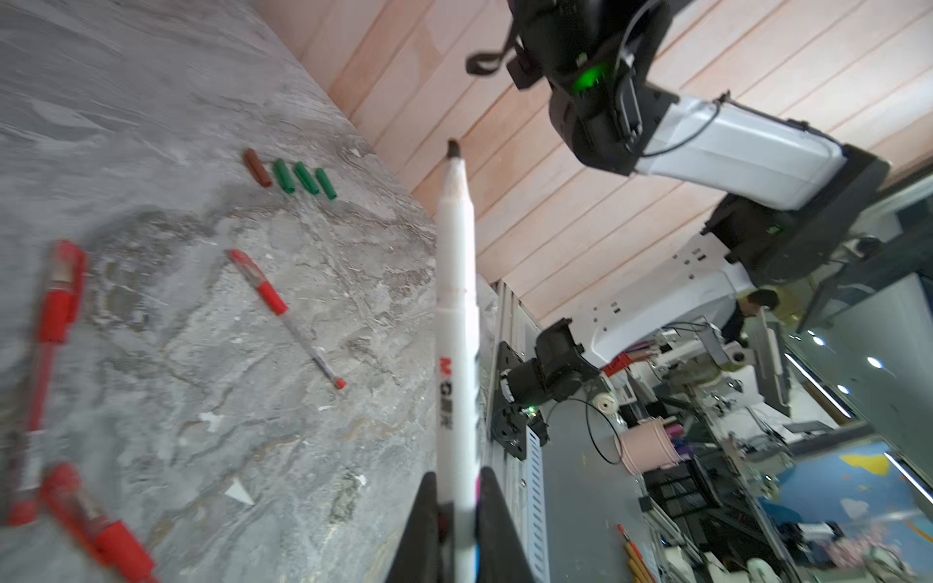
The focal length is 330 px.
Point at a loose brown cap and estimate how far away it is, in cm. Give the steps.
Location: (258, 168)
Opposite edges: (245, 150), (269, 187)
Span in the image = √((269 − 245)² + (187 − 150)²) = 44 px
Physical span ≈ 4.5 cm
Depth = focal length × physical span ÷ span in the image = 330 × 4.5 ÷ 44 = 33.8 cm
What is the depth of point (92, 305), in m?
0.201
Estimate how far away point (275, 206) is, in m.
0.354
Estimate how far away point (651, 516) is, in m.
0.705
